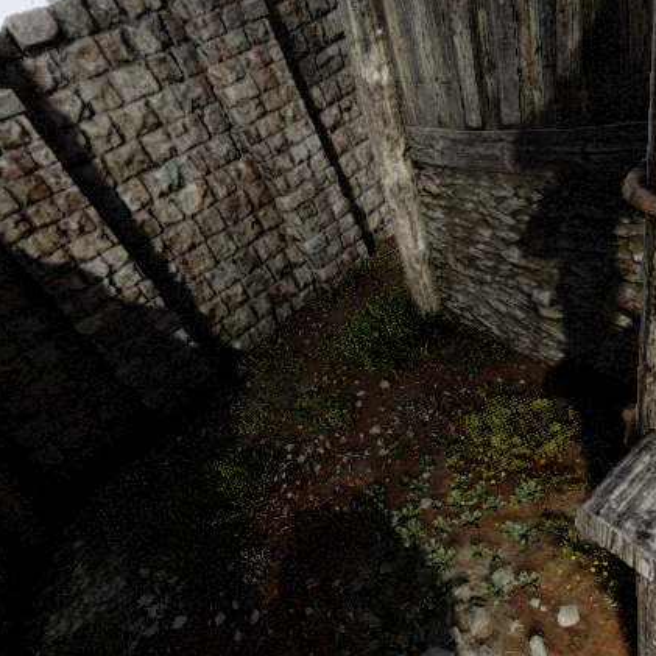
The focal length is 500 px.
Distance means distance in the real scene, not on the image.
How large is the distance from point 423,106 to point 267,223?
4.94 m

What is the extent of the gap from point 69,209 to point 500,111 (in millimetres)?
6187

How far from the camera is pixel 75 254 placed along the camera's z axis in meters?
7.87

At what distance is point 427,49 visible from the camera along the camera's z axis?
17.0 feet

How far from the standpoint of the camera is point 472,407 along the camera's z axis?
5968 mm

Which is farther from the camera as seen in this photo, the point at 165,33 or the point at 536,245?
the point at 165,33

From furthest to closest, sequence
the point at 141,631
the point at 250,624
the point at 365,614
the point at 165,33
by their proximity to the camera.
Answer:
the point at 165,33, the point at 141,631, the point at 250,624, the point at 365,614

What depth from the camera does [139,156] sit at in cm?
854

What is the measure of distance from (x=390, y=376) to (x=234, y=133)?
5359mm

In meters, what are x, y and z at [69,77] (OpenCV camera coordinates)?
(-3.70, -3.60, 7.83)

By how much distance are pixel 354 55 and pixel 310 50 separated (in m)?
4.76

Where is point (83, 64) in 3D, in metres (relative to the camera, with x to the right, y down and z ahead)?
(-3.54, -3.82, 7.91)

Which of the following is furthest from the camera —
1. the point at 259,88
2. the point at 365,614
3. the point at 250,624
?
the point at 259,88

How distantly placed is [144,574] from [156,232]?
17.7 feet

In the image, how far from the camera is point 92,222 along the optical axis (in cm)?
793

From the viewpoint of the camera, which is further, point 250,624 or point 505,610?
point 250,624

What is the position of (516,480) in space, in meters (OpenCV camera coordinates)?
(1.94, 1.57, 4.86)

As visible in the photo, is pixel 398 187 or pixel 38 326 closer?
pixel 398 187

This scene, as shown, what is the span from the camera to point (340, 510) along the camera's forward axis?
5.66 meters

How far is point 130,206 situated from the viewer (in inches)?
338

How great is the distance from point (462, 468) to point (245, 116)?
7023 millimetres

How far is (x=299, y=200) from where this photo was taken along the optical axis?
9.94m

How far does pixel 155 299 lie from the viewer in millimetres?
8644
